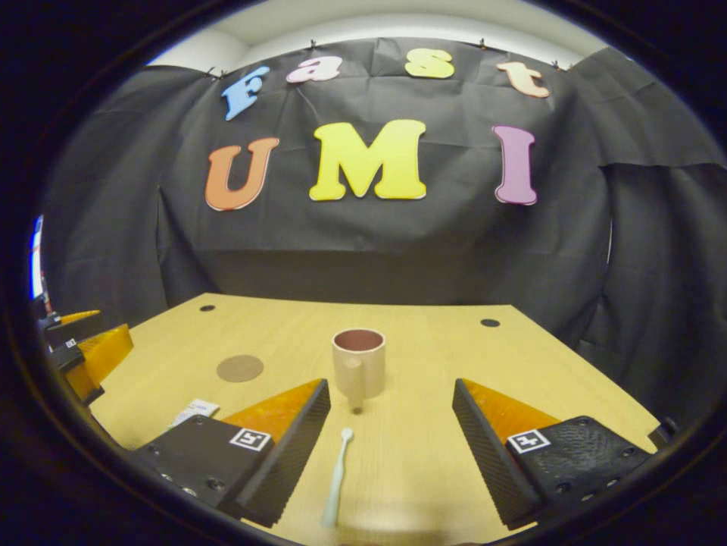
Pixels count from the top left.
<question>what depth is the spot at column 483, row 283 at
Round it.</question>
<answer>0.68m</answer>
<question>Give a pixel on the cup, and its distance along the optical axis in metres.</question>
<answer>column 358, row 362, 0.28m</answer>
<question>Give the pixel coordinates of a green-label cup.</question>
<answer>Can't see any green-label cup</answer>
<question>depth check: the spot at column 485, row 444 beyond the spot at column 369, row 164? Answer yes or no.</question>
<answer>No</answer>
